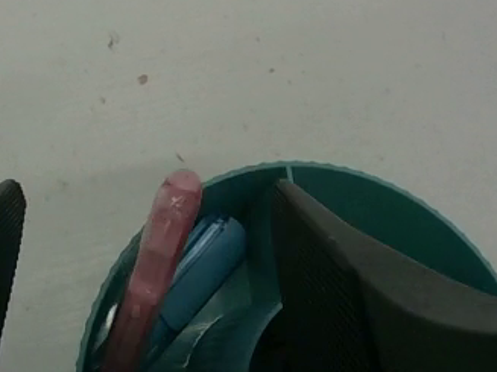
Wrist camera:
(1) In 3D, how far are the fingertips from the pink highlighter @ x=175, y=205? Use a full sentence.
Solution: The straight-line distance between the gripper tips and the pink highlighter is 3.7 centimetres.
